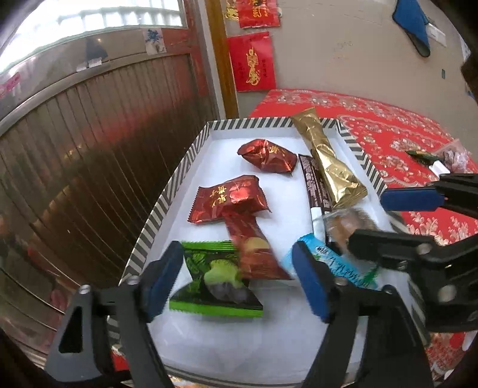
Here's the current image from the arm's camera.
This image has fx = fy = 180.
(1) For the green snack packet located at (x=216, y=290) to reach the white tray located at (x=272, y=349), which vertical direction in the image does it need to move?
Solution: down
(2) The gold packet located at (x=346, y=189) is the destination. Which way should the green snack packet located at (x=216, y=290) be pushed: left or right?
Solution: right
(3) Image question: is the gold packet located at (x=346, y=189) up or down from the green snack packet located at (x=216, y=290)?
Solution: up
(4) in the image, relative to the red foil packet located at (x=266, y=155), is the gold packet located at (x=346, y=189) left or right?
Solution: right
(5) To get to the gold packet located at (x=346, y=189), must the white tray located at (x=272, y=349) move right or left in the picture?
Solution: right
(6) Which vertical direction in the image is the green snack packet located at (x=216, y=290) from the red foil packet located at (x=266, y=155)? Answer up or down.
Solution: down
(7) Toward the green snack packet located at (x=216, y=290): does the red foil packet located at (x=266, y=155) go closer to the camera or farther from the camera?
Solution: closer
